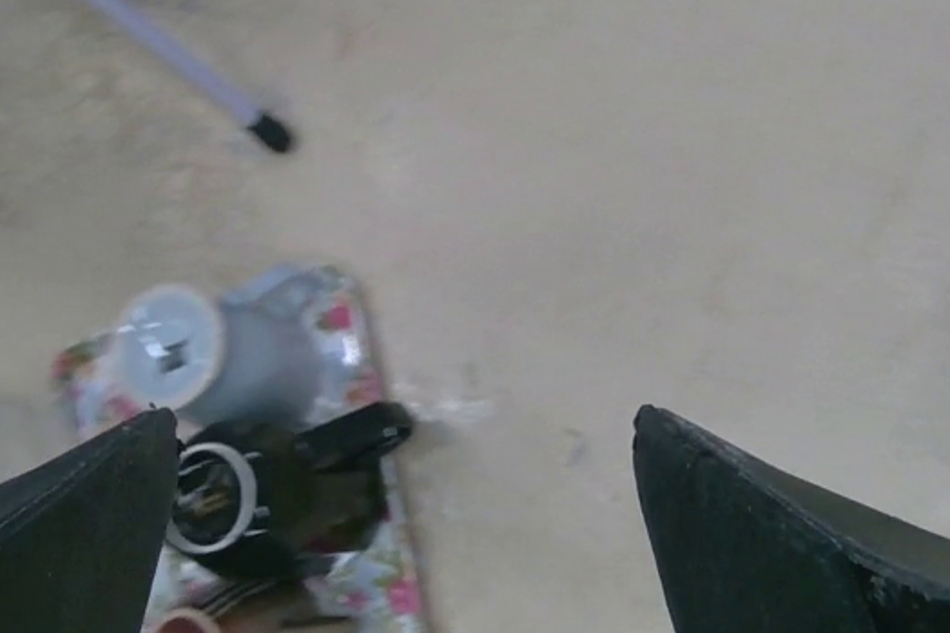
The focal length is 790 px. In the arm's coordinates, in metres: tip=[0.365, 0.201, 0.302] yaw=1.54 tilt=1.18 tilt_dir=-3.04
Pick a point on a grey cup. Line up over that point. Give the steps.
Grey cup: pixel (252, 360)
Spot straight below the gripper: (575, 558)
Offset right in the picture: about -0.146 m
Offset up in the picture: about 0.096 m
Picture right, in the arm's axes = (cos(yaw), sin(yaw)) = (cos(1.54), sin(1.54)) = (0.031, 1.000)
Picture up, in the arm's axes = (-sin(yaw), cos(yaw)) = (-1.000, 0.031)
Move = offset right * picture right + offset up * picture up = -0.146 * (0.031, 1.000) + 0.096 * (-1.000, 0.031) = (-0.101, -0.143) m
Goal = tip + move = (0.365, 0.201) + (-0.101, -0.143) = (0.264, 0.058) m
Distance to move = sqrt((-0.101)^2 + (-0.143)^2) = 0.175 m
Already lined up (within 0.02 m)? 0.175 >= 0.02, so no
